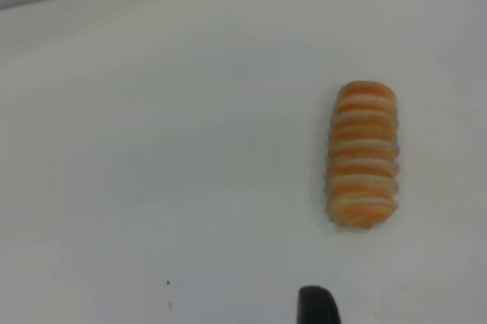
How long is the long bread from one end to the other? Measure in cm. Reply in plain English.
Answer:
close to 14.8 cm
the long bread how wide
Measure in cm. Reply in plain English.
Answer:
Close to 6.3 cm.
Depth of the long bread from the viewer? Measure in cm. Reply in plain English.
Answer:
It's about 48.6 cm away.
